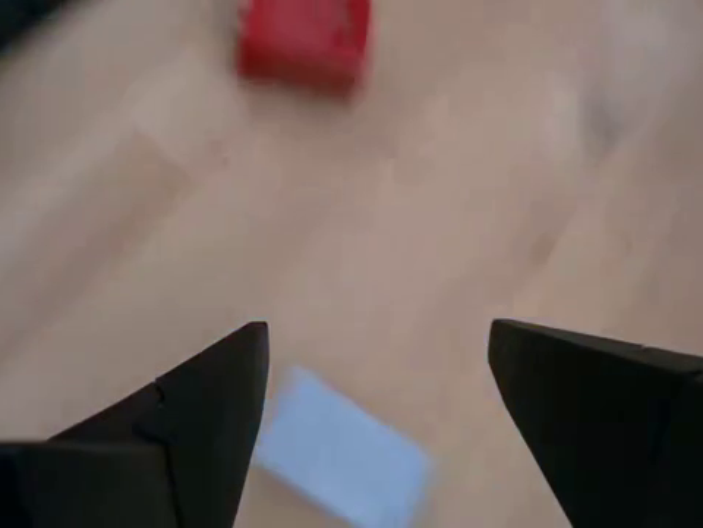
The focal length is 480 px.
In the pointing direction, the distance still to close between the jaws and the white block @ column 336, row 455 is 51 mm.
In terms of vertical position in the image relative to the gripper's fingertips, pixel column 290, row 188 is further up.
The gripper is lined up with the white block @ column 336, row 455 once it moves 13 mm to the left and 79 mm down.
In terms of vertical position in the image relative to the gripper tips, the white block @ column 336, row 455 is further down.
